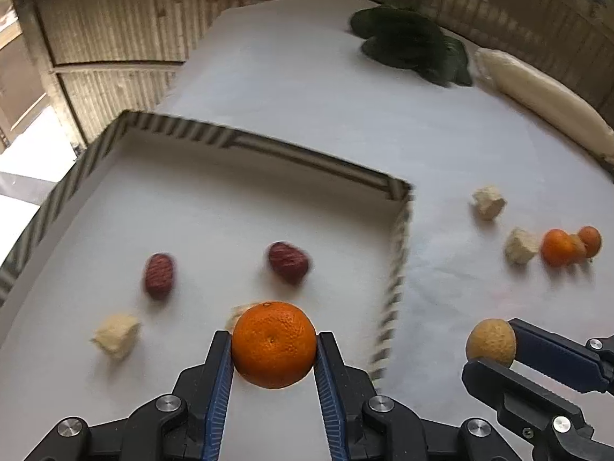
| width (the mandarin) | 3 centimetres. |
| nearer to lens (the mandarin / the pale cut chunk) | The mandarin. |
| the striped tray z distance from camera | 22 centimetres. |
